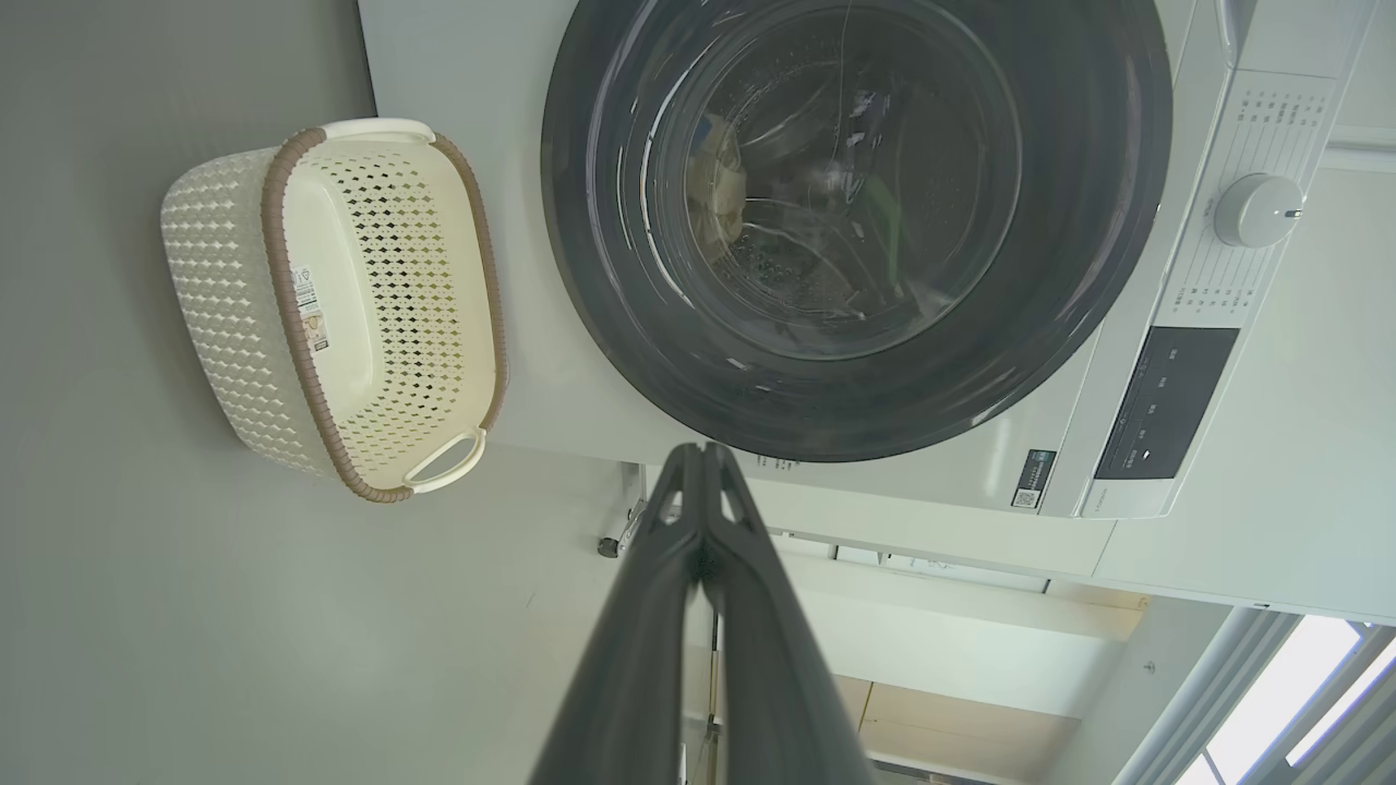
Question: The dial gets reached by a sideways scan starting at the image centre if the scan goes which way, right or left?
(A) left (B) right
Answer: B

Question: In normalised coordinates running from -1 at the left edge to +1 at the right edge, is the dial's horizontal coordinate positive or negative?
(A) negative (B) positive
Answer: B

